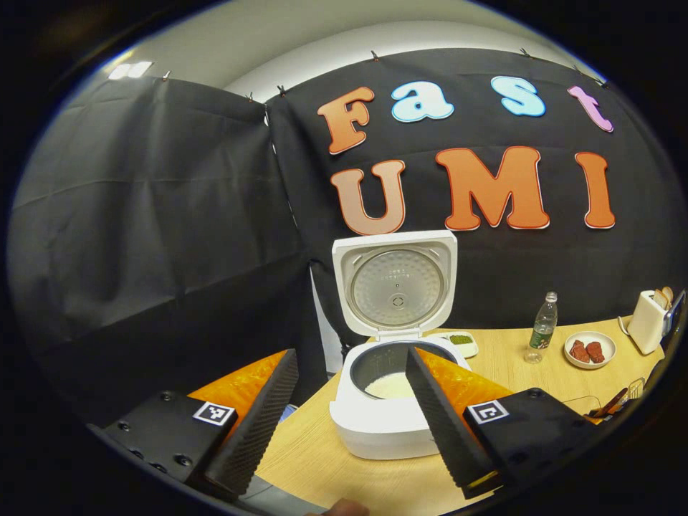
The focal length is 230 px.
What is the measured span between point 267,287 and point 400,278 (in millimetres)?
602

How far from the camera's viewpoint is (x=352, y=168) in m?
0.86

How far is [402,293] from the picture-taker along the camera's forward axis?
0.45 m

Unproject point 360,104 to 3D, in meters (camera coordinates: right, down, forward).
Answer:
(0.065, -0.730, 0.754)

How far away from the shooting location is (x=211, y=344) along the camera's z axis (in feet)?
1.98

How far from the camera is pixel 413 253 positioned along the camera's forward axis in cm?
40.7

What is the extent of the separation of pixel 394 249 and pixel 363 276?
91 millimetres

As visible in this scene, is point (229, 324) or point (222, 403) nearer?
point (222, 403)

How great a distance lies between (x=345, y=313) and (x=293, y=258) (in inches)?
24.31

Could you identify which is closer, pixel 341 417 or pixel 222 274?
pixel 341 417

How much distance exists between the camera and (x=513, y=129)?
1.499 ft

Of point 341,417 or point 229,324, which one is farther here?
point 229,324

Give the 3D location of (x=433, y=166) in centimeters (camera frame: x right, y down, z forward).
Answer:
(29.5, -34.7, 66.6)

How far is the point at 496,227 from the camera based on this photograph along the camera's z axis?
59.8cm

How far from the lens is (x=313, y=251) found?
1.11 metres

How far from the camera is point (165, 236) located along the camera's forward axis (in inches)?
19.77

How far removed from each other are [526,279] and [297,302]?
3.134 ft

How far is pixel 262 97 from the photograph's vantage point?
0.97 metres

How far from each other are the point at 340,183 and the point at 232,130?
0.58 metres

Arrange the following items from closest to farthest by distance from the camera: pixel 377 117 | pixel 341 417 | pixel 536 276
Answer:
pixel 341 417, pixel 536 276, pixel 377 117

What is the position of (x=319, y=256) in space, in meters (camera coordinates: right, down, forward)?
(-0.116, -0.006, 1.102)

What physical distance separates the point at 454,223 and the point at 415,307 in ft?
1.28

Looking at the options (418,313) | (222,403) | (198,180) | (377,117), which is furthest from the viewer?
(377,117)
